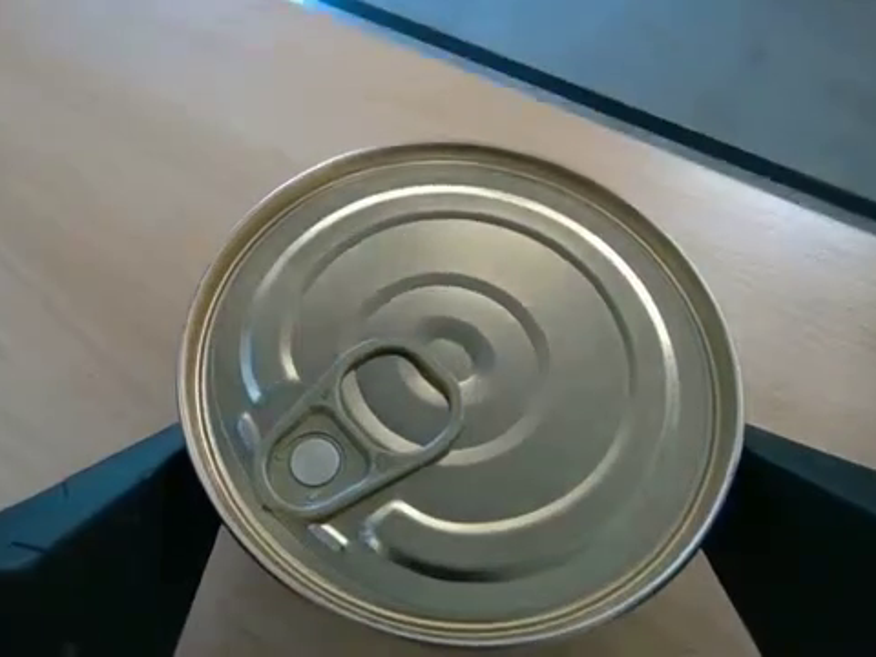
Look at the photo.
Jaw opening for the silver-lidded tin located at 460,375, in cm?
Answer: It's about 8.0cm across.
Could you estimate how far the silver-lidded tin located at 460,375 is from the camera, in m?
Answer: Approximately 0.091m.
